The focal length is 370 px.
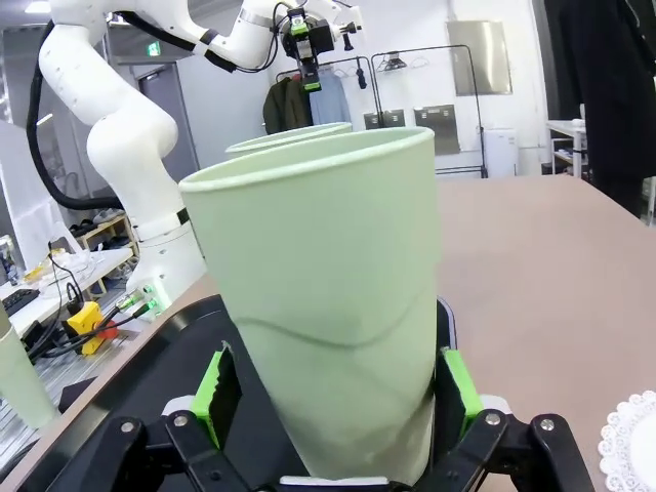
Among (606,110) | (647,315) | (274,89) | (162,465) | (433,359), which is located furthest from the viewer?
(274,89)

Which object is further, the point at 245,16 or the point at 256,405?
the point at 245,16

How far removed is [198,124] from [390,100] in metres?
2.15

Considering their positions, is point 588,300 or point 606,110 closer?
point 588,300

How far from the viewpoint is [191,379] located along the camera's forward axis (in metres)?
0.27

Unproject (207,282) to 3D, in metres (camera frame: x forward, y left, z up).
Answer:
(0.444, 0.155, -0.033)

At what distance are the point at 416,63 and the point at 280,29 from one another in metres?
3.25

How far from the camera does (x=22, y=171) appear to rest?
69.8 cm

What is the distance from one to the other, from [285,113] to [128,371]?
3.61m

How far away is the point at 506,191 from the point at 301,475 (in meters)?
0.55

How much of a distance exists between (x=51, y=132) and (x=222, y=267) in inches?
148.01

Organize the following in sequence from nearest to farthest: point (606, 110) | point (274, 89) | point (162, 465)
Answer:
point (162, 465), point (606, 110), point (274, 89)

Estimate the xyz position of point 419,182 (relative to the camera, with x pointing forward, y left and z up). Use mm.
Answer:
(90, -22, 18)

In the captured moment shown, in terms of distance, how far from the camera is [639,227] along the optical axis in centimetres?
36.0

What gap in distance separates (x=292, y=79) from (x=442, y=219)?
3.47m

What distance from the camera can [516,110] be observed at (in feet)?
10.91

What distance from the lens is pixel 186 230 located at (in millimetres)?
640

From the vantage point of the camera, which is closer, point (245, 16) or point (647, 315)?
point (647, 315)

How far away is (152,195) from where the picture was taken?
57.1cm

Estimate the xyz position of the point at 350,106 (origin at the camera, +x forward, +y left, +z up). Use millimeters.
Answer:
(3624, -178, 1543)

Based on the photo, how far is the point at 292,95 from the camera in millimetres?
3462

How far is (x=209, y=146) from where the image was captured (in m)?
3.98

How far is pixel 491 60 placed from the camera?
3.17m
